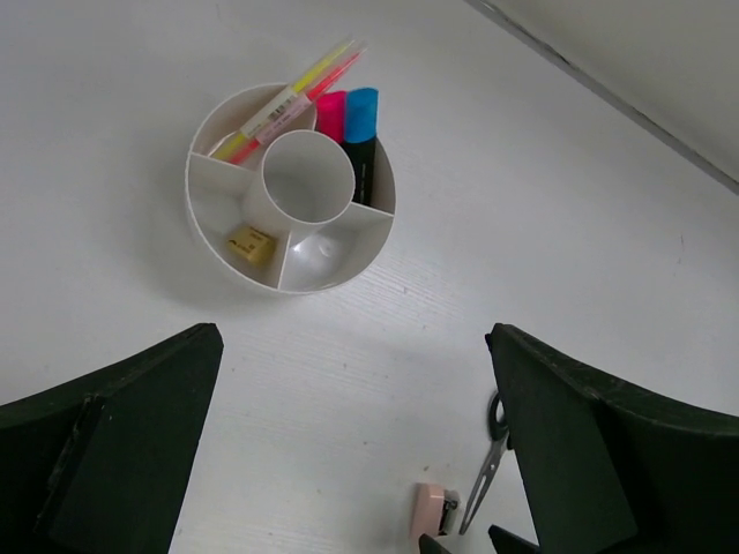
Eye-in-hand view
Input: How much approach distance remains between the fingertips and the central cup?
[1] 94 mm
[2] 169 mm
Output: [2]
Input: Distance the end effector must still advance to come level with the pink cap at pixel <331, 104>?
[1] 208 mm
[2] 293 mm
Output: [1]
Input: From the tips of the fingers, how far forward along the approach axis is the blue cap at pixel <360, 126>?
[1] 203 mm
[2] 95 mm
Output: [1]
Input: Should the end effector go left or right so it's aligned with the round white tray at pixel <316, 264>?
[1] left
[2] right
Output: [1]
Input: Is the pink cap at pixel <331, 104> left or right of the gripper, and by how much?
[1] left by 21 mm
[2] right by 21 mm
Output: [1]
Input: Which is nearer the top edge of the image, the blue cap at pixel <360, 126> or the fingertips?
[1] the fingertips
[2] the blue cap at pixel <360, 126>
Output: [2]
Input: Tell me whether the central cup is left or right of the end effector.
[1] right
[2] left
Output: [2]
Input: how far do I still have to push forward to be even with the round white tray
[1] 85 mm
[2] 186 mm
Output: [2]
